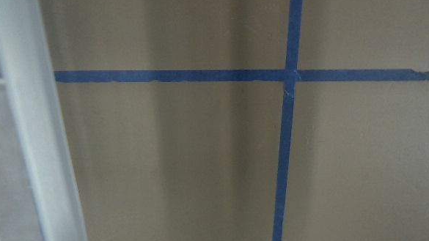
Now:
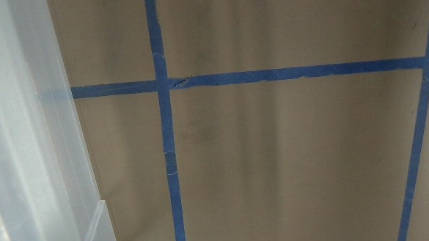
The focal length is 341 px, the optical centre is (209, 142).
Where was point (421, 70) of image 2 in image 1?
[282, 83]
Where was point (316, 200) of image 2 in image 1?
[180, 207]
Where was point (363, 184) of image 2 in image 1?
[228, 195]
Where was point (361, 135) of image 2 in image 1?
[222, 145]
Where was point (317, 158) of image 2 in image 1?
[177, 165]
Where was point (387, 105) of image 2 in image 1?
[247, 117]
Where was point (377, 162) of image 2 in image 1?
[241, 174]
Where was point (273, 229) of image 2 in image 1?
[138, 232]
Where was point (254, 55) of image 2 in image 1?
[100, 55]
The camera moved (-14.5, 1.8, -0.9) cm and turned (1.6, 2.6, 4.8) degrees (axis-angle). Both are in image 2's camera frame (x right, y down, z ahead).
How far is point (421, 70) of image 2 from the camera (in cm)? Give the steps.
Same point in image 1: (282, 83)
Lens distortion: small
Without the rotation = (282, 83) rotated by (-1.6, -2.6, -4.8) degrees = (261, 88)
Shift in x = 261 - 421 = -160 px
Pixels from centre = 261 - 209 = 52 px
Depth = (focal length · move right - pixels from centre · move ahead) / shift = (341 · (-14.5) - 52 · (-0.9)) / (-160) = (-4944.5 - (-46.8)) / (-160) = -4897.7 / (-160) = 30.6 cm
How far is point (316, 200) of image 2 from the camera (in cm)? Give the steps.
Same point in image 1: (180, 207)
Lens distortion: small
Without the rotation = (180, 207) rotated by (-1.6, -2.6, -4.8) degrees = (170, 220)
Shift in x = 170 - 316 = -146 px
Pixels from centre = 170 - 209 = -39 px
Depth = (focal length · move right - pixels from centre · move ahead) / shift = (341 · (-14.5) - (-39) · (-0.9)) / (-146) = (-4944.5 - 35.1) / (-146) = -4979.6 / (-146) = 34.1 cm
